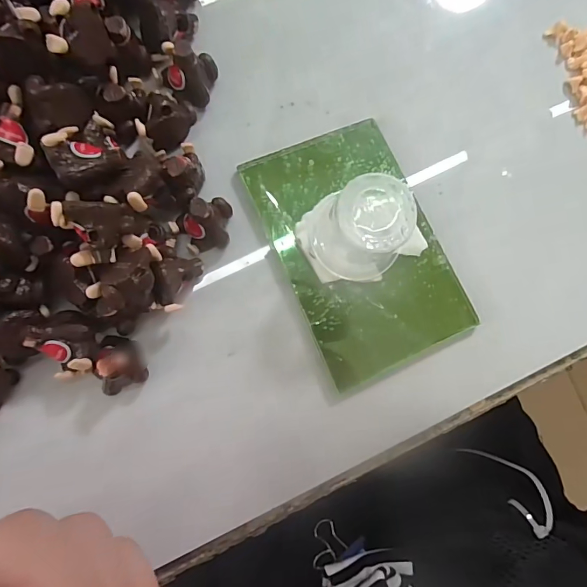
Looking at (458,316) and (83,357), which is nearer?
(83,357)

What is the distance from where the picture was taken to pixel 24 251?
0.148 metres

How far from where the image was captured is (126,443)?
167 millimetres

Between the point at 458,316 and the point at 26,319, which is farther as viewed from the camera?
the point at 458,316

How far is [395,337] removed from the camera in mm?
172

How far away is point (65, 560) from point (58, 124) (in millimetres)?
137

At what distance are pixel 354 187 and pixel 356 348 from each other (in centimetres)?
6.8

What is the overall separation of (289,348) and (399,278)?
5.5 cm

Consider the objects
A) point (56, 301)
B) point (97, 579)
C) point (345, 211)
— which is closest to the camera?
point (97, 579)

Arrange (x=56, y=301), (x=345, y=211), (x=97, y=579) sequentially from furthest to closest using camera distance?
(x=56, y=301) > (x=345, y=211) > (x=97, y=579)

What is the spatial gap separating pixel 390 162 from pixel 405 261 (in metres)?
0.043

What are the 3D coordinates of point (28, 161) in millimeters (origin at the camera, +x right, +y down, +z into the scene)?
(-92, -46, 143)

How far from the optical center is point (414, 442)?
18.1cm

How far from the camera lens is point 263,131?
0.586 feet

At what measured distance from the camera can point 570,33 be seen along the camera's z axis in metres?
0.187

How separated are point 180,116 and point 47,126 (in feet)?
0.154

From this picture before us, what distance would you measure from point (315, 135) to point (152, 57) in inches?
2.95

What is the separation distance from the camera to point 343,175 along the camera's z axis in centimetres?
17.6

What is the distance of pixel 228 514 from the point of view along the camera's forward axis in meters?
0.167

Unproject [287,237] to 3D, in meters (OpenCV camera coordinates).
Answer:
(-0.002, -0.023, 0.170)

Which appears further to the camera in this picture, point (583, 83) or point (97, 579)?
point (583, 83)

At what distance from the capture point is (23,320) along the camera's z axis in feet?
0.493

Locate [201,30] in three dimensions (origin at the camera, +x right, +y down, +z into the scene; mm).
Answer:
(-41, -116, 181)
